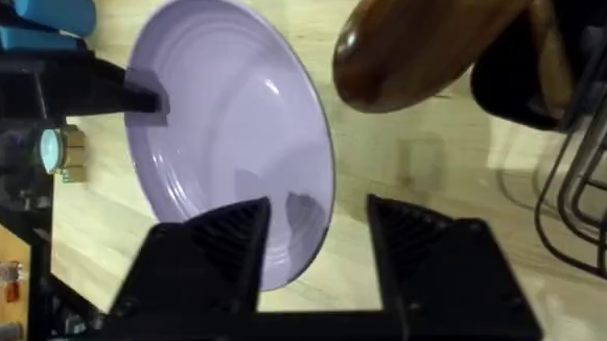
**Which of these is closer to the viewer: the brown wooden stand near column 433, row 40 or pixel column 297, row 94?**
the brown wooden stand near column 433, row 40

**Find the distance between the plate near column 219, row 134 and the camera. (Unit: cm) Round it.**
about 25 cm

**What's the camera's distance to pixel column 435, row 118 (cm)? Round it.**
about 36 cm

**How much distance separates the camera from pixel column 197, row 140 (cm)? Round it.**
about 26 cm

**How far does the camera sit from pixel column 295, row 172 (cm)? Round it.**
about 21 cm

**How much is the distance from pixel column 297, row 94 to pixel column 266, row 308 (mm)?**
about 370 mm

